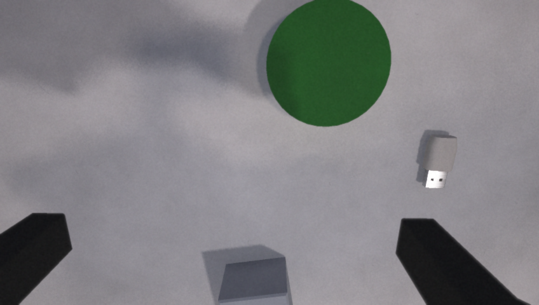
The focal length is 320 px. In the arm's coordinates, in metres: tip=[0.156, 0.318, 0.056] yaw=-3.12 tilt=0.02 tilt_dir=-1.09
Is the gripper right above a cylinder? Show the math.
Cylinder: at (328, 62)
Going straight down, the gripper lands at: (254, 139)
Error right in the image ≈ 0.037 m
Error up in the image ≈ 0.047 m
Image right, in the arm's axes = (cos(yaw), sin(yaw)) = (cos(-3.12), sin(-3.12)) = (-1.000, -0.022)
Image up, in the arm's axes = (-sin(yaw), cos(yaw)) = (0.022, -1.000)
Move = error right × image right + error up × image up = 0.037 × (-1.000, -0.022) + 0.047 × (0.022, -1.000) = (-0.036, -0.048) m
New position = tip + move = (0.156, 0.318) + (-0.036, -0.048) = (0.120, 0.270) m
Distance to move = √((-0.036)² + (-0.048)²) = 0.060 m
Lined up (within 0.02 m)? 0.060 ≥ 0.02, so no
